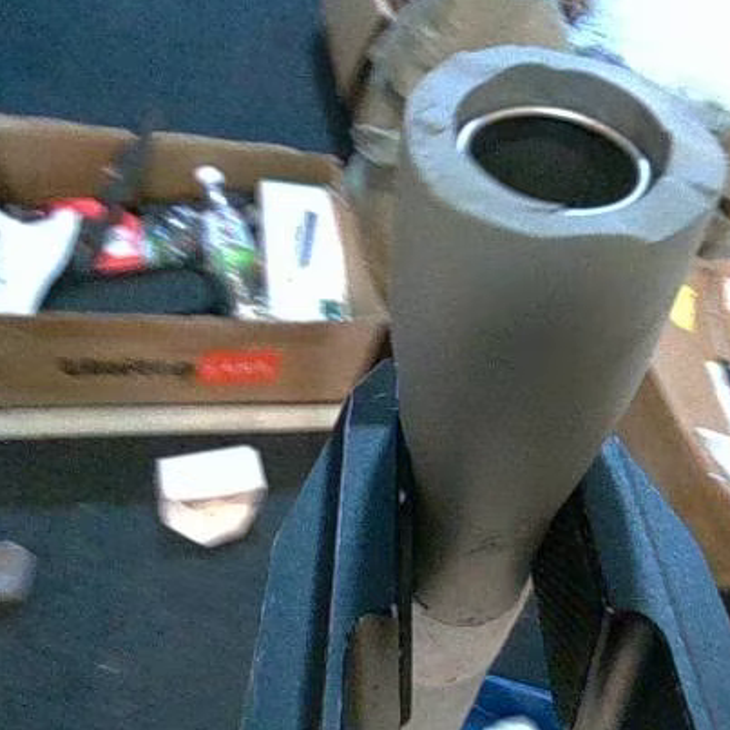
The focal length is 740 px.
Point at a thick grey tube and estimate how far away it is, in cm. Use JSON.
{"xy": [500, 375], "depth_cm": 6.3}
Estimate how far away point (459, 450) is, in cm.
7.0
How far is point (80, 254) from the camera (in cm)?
87.0
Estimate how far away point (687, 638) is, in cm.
6.7
